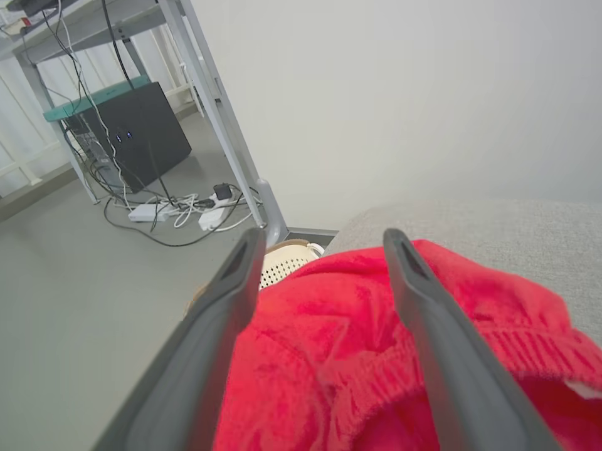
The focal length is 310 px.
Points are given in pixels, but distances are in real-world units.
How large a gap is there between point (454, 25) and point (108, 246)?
1346 mm

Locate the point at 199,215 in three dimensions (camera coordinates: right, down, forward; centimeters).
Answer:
(-38.2, -4.1, 121.1)

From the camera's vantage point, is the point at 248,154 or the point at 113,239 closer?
the point at 248,154

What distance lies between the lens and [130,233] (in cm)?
129.3

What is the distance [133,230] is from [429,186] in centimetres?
117.1

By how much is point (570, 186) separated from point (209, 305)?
660mm

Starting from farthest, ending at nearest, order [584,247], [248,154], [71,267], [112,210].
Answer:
[112,210] > [71,267] > [248,154] > [584,247]

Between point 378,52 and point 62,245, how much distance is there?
149.6 cm

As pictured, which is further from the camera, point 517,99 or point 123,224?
point 123,224

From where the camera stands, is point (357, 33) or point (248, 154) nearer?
point (357, 33)

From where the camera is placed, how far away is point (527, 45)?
40.6cm

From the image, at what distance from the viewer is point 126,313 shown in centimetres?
93.7

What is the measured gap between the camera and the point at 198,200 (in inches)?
50.05

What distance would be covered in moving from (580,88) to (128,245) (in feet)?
4.518

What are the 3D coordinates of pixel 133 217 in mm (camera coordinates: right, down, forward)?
(-674, -36, 1309)

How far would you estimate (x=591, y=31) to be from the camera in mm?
362

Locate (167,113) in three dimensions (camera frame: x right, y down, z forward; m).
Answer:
(-0.649, -0.556, 1.554)

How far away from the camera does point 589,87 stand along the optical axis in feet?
1.308

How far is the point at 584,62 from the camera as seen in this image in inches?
15.18

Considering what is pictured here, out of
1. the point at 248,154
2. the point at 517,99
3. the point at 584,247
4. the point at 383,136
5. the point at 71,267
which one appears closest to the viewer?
the point at 584,247

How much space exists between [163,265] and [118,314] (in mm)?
185

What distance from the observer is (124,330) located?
2.914 ft

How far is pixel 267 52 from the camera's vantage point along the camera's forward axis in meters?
0.602
